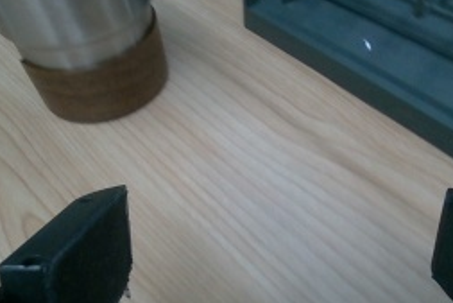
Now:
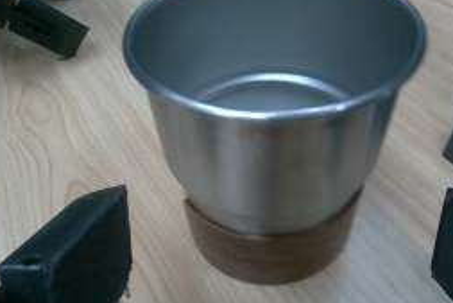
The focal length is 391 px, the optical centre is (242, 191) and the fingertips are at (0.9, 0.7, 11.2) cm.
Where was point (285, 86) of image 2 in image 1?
out of view
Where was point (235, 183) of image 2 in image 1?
[42, 14]
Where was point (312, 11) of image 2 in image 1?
out of view
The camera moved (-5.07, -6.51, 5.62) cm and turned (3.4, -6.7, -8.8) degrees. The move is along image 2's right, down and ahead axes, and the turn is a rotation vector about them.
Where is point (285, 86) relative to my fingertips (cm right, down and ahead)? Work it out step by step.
In image 1: out of view, so can't triangulate
Depth by eye: about 14.6 cm
Right of the camera = (x - centre x) * depth / focal length = (285 - 242) * 14.6 / 391 = 1.6 cm
Down from the camera = (y - centre y) * depth / focal length = (86 - 191) * 14.6 / 391 = -3.9 cm
From the fingertips = (right, down, depth) - fingertips = (1.6, -3.9, 14.6) - (0.9, 0.7, 11.2) = (0.7, -4.6, 3.4) cm
Would the fingertips close on that exact spot? no
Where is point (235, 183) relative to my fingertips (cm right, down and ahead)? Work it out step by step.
In image 1: (42, 14)
Lens distortion: small
With the camera's turn undone = (42, 14) rotated by (-3.4, 6.7, 8.8) degrees = (126, 26)
Disparity in y = 26 - 183 = -157 px
Pixels from centre = 26 - 191 = -165 px
Depth = (focal length * move down - pixels from centre * move ahead) / disparity = (391 * (-6.51) - (-165) * 5.62) / (-157) = (-2545.41 - (-927.3)) / (-157) = -1618.11 / (-157) = 10.3 cm
Right of the camera = (x - centre x) * depth / focal length = (235 - 242) * 10.3 / 391 = -0.2 cm
Down from the camera = (y - centre y) * depth / focal length = (183 - 191) * 10.3 / 391 = -0.2 cm
From the fingertips = (right, down, depth) - fingertips = (-0.2, -0.2, 10.3) - (0.9, 0.7, 11.2) = (-1.1, -0.9, -0.9) cm
Would the fingertips close on that exact spot? maybe
